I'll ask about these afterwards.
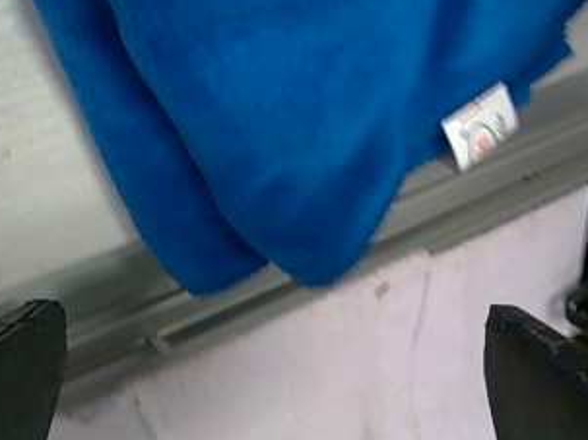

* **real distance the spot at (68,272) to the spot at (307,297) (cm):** 8.2
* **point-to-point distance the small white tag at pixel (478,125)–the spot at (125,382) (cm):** 13.1
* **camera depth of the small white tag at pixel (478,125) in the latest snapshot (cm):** 22.9
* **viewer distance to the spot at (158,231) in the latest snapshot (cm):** 20.0
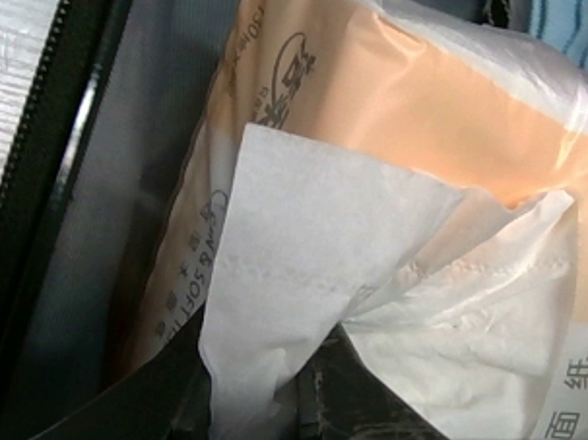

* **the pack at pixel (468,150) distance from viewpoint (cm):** 12.6
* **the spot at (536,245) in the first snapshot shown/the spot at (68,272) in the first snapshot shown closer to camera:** spot at (68,272) in the first snapshot shown
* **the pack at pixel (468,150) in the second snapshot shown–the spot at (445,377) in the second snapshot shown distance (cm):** 3.9
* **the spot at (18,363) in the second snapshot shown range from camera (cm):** 13.4
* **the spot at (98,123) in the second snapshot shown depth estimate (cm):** 13.8
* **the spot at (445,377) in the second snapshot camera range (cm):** 13.2
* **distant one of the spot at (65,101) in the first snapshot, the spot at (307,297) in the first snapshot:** spot at (307,297) in the first snapshot
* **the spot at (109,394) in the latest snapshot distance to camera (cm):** 9.4
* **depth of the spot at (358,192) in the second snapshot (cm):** 10.7
